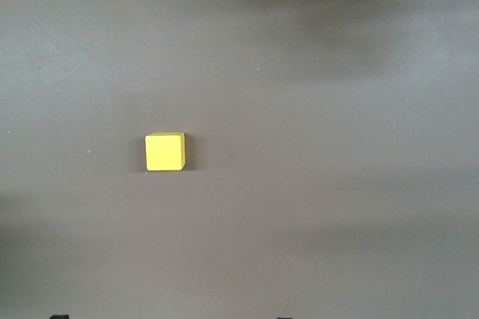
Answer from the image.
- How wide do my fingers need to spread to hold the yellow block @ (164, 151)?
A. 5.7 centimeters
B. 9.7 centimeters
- A
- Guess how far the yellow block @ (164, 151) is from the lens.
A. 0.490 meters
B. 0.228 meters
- A
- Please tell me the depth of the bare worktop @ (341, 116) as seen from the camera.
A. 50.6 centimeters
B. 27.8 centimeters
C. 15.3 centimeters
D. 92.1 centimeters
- A
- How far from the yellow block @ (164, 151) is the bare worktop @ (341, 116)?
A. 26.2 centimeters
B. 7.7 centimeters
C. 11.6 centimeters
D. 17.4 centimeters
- A
